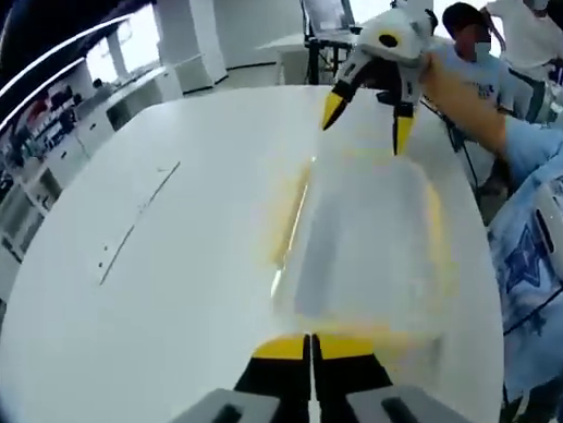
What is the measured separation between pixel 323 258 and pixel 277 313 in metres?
0.082

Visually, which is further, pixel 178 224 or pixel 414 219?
pixel 178 224

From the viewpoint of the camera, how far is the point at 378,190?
12.45 inches

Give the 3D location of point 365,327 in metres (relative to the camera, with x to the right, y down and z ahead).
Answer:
(0.081, 0.115, 0.196)

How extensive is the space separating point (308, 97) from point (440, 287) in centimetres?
57.1

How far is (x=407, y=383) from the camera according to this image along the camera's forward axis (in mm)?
147

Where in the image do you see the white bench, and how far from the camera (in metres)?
(150,281), 0.270 metres

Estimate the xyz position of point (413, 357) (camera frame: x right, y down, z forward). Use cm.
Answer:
(12.6, 14.2, 16.4)

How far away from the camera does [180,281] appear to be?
0.869ft

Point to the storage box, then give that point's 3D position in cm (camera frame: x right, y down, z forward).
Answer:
[363, 249], at (9.6, 4.4, 25.7)

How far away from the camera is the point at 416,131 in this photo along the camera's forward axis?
1.378 ft

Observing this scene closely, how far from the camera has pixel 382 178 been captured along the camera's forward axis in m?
0.332

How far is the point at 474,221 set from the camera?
25.1cm

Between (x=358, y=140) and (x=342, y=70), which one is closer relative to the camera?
(x=342, y=70)

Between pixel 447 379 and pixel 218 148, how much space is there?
53.0cm

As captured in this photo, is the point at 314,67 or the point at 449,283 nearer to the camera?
the point at 449,283

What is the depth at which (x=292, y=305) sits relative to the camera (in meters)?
0.226

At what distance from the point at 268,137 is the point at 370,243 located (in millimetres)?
304

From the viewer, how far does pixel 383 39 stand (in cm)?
19.3
